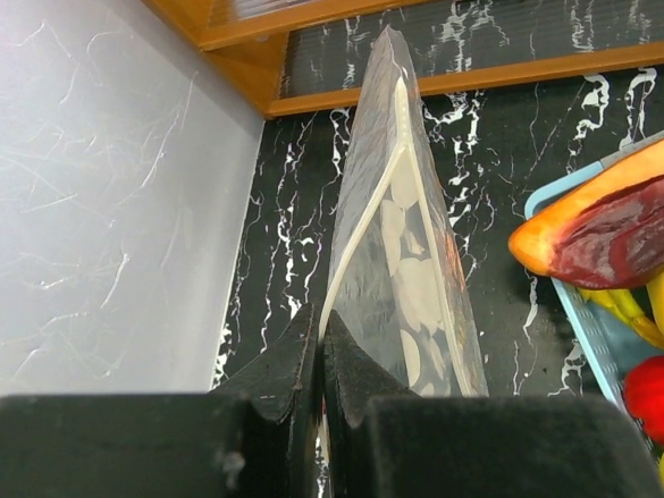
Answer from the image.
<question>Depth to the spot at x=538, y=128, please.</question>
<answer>I'd estimate 46.2 cm.</answer>
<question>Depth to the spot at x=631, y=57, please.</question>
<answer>I'd estimate 42.3 cm.</answer>
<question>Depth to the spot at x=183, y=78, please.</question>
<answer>I'd estimate 50.8 cm.</answer>
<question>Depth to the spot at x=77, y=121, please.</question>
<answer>I'd estimate 39.6 cm.</answer>
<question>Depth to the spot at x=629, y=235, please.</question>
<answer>I'd estimate 31.4 cm.</answer>
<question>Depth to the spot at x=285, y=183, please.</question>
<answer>I'd estimate 57.1 cm.</answer>
